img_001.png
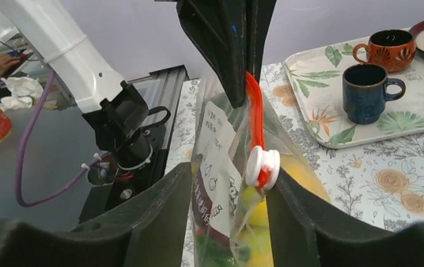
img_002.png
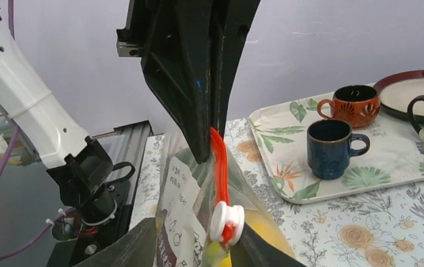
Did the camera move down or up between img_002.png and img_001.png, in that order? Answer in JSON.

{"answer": "down"}

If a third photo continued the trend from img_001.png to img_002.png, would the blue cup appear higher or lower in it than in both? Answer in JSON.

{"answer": "lower"}

